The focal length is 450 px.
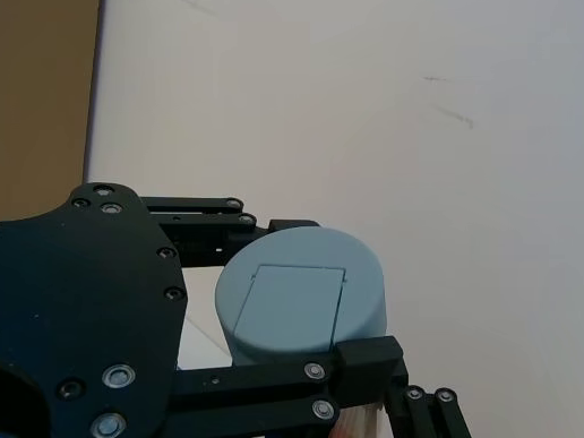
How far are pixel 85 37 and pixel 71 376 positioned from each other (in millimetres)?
721

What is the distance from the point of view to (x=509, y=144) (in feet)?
1.073

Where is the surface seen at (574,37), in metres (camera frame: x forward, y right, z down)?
(0.295, 0.192, -0.123)

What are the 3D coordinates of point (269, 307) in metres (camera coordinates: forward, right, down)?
(0.143, -0.007, 0.028)

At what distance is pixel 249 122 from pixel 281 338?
1.318 ft

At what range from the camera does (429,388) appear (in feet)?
1.263

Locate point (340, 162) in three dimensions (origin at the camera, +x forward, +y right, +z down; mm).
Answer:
(430, 47, -55)

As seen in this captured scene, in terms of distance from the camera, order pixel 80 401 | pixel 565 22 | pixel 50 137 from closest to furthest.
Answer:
pixel 80 401 < pixel 565 22 < pixel 50 137

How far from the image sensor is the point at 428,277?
1.244ft

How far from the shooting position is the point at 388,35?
38.6cm

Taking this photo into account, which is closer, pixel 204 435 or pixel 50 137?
pixel 204 435

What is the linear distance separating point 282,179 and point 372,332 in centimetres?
35.0

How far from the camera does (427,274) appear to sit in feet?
1.246

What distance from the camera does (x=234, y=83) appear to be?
517 mm

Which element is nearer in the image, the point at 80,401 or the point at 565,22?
the point at 80,401

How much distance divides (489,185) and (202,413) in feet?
0.988

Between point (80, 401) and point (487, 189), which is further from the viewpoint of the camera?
point (487, 189)

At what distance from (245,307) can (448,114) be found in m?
0.280

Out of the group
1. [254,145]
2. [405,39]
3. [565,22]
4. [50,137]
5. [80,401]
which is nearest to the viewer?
[80,401]

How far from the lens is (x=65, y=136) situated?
720 mm

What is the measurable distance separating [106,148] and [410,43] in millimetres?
529

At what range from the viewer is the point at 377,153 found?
40.3cm

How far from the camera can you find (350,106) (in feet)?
1.369
